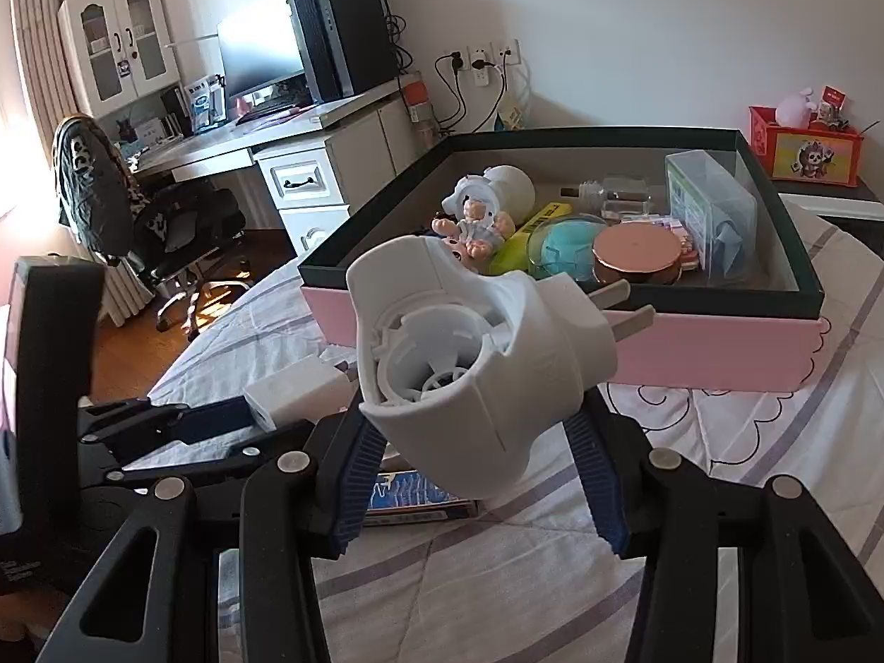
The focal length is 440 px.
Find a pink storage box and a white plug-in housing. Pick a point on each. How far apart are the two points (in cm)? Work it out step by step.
Pink storage box: at (751, 335), depth: about 16.1 cm
White plug-in housing: at (500, 373), depth: about 7.9 cm
Offset across the image: about 11.6 cm
Depth offset = 16.1 - 7.9 = 8.2 cm
Straight-line distance = sqrt(offset across the image^2 + depth offset^2) = sqrt(11.6^2 + 8.2^2) = 14.2 cm
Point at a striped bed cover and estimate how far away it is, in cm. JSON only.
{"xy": [512, 603], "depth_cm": 12.4}
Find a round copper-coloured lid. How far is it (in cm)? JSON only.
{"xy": [630, 246], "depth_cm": 20.3}
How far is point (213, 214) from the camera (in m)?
1.610
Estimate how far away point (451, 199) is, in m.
0.318
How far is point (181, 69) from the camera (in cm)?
181.7
